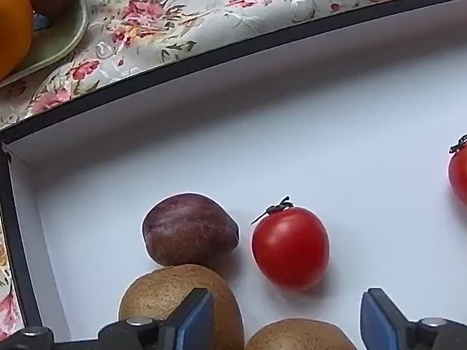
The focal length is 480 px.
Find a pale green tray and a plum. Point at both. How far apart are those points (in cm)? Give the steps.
Pale green tray: at (55, 41), depth ≈ 26.6 cm
Plum: at (188, 228), depth ≈ 20.1 cm
Difference across the image ≈ 15.0 cm
Depth difference = 26.6 − 20.1 = 6.5 cm
Distance = √(difference across the image² + depth difference²) = √(15.0² + 6.5²) = 16.3 cm
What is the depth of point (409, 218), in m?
0.237
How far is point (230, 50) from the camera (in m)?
0.222
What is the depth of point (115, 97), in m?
0.217
